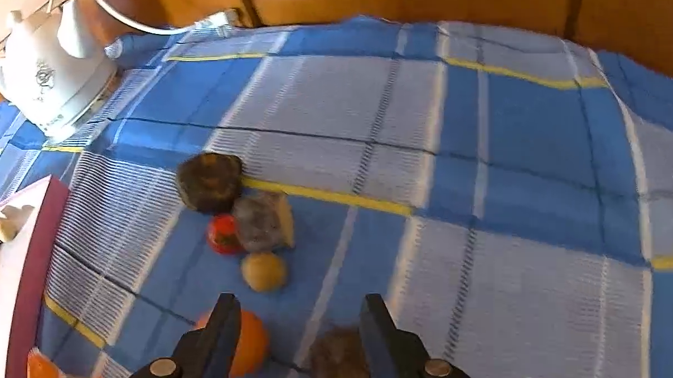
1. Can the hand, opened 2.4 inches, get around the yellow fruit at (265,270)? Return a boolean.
true
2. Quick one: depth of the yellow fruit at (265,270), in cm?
approximately 19 centimetres
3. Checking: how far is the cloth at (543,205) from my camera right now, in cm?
approximately 18 centimetres
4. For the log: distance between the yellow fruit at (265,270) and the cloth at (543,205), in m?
approximately 0.18 metres
